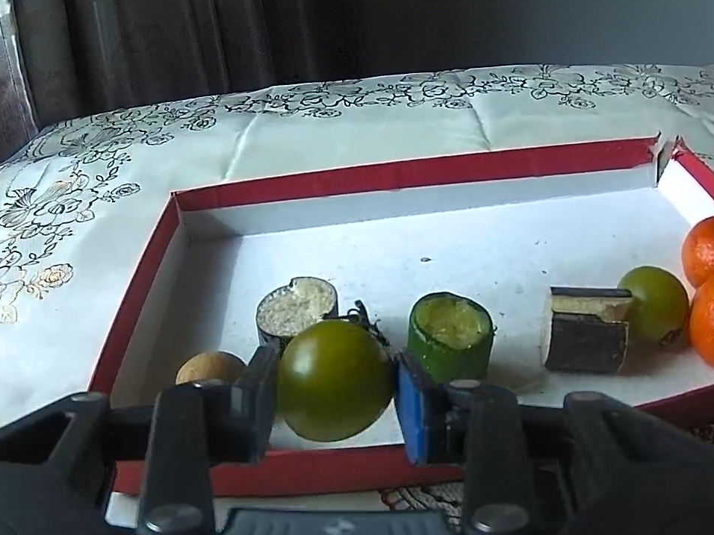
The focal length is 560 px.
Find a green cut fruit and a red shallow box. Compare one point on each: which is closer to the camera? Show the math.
Green cut fruit: at (451, 332), depth ≈ 20.2 cm
Red shallow box: at (493, 227), depth ≈ 30.9 cm
Comparison: 20.2 < 30.9
Closer to the camera: green cut fruit
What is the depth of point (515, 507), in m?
0.062
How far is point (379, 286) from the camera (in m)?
0.277
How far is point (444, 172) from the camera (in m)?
0.323
